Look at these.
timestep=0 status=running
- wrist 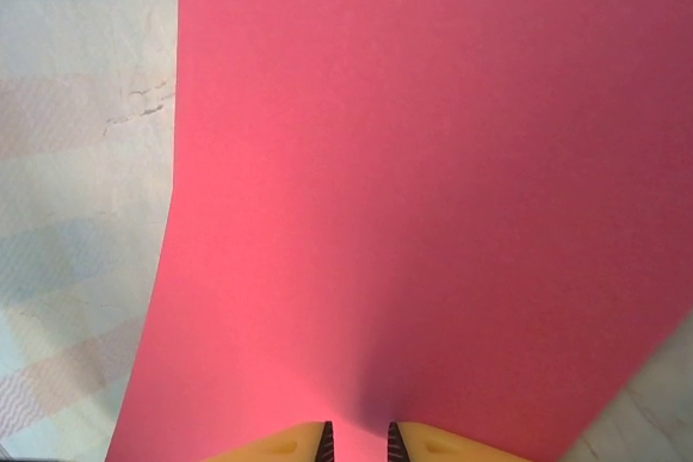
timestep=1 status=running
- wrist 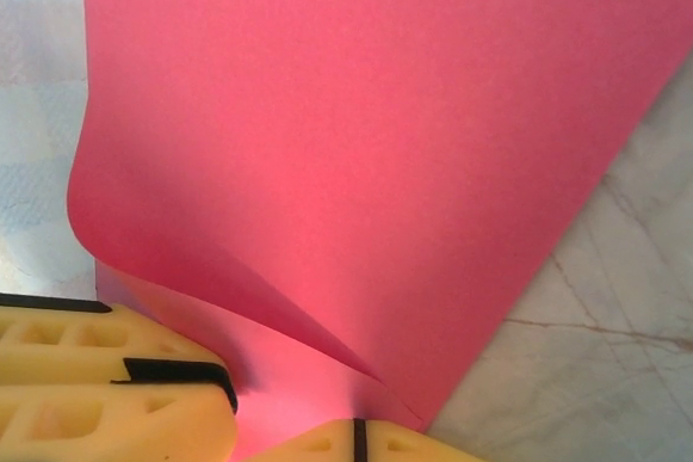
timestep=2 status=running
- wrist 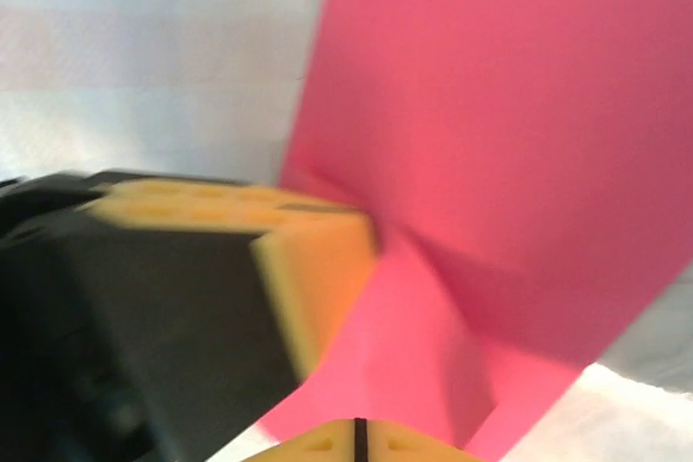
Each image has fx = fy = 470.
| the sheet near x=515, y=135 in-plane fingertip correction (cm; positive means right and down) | [3.1, -5.5] |
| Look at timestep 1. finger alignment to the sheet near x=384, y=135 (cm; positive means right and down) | [0.3, -6.0] |
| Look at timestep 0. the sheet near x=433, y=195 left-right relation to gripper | right |
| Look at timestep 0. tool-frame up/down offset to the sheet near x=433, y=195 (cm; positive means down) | -5.1 |
